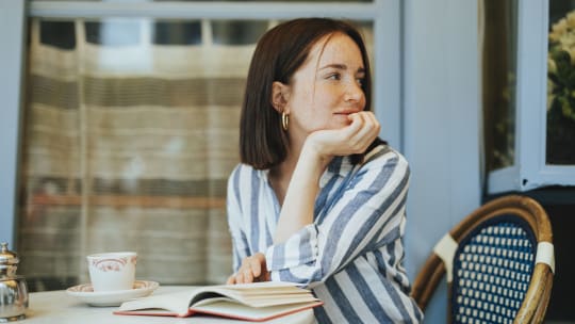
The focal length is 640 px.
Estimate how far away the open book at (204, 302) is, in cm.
98.0
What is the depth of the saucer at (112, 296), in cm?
111.0
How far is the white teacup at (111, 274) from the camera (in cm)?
112.9
